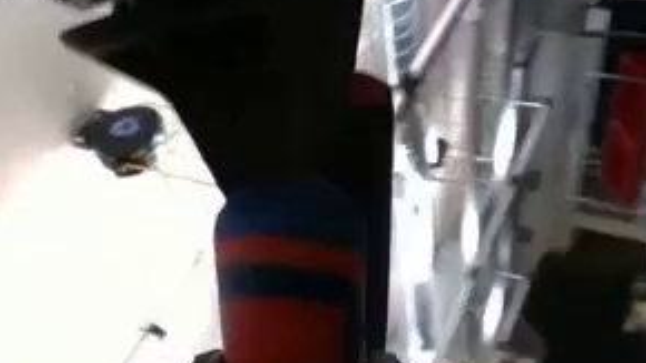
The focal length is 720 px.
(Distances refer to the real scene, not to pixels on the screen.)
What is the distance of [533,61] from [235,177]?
4.165m

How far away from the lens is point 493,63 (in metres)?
3.918

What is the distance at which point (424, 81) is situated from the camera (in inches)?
136.74

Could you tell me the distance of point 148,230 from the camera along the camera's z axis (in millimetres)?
2376

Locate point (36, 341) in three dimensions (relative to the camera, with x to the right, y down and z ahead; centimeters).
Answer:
(-86.4, 48.0, 206.0)

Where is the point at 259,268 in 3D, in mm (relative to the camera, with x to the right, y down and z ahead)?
(-9, 12, 94)

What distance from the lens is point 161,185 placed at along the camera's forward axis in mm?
2387

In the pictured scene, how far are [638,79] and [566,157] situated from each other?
2.199 ft

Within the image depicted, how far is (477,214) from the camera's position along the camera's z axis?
4287 mm

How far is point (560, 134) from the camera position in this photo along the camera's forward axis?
13.868 ft

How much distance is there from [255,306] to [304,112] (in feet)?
0.205

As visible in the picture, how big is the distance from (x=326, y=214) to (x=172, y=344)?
2622 millimetres

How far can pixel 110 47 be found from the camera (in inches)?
5.45

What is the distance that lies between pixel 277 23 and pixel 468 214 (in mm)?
4209

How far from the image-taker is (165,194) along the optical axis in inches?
95.13

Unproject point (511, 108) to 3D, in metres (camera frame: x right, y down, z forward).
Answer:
(1.061, -0.406, 4.325)

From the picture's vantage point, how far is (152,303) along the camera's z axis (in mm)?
2471

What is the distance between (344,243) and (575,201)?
4.401 metres
